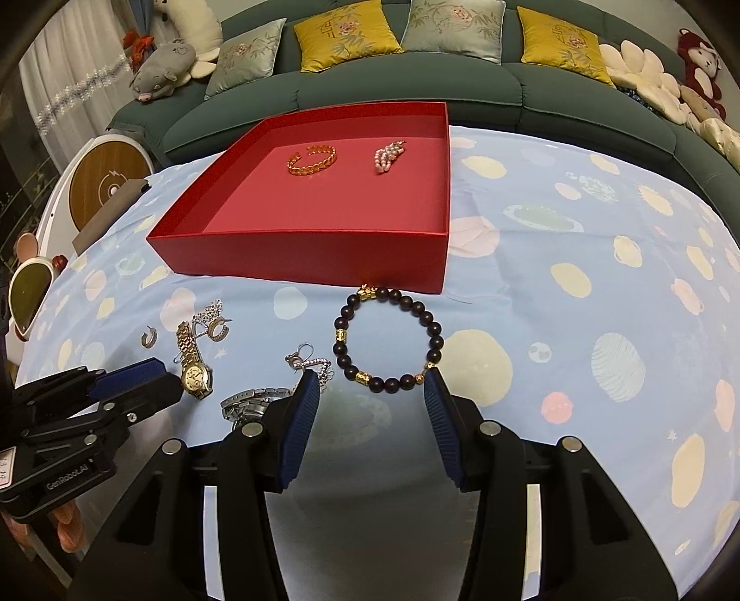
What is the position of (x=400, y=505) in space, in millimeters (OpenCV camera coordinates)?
(14, 95, 106)

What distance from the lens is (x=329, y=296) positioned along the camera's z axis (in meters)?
0.18

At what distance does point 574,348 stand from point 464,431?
108mm

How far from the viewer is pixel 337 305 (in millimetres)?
176

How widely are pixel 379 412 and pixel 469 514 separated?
0.07 m

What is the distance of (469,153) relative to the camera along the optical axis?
26.5cm

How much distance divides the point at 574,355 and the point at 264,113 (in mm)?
1015

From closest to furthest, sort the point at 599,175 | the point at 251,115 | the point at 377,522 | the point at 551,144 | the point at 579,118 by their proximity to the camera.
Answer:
the point at 377,522 → the point at 599,175 → the point at 551,144 → the point at 579,118 → the point at 251,115

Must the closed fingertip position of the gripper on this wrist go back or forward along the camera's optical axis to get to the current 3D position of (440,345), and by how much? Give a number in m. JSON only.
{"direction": "forward", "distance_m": 0.019}

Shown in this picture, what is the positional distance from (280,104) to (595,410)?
40.31 inches

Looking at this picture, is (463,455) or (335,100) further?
(335,100)

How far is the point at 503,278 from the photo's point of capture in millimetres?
170

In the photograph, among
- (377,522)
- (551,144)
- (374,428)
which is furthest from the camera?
(551,144)

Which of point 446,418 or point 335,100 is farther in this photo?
point 335,100

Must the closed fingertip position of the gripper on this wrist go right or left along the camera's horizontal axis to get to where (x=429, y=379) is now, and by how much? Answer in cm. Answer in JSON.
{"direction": "right", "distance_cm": 2.3}

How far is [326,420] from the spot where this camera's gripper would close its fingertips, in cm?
3.6

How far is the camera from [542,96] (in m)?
0.55

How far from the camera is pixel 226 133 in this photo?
0.80 metres

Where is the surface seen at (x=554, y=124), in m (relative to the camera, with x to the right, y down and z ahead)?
(0.546, -0.522, 0.593)

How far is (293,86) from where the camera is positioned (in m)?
0.74

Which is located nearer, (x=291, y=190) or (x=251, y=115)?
(x=291, y=190)

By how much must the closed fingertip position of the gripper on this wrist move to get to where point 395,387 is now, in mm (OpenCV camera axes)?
(11, 8, 10)

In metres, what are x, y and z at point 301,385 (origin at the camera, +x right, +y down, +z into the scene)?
(-0.027, 0.033, 0.105)

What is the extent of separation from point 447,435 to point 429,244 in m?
0.09

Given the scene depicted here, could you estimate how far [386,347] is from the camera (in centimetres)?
15.5

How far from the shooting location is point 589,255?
0.558ft

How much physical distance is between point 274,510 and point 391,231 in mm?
154
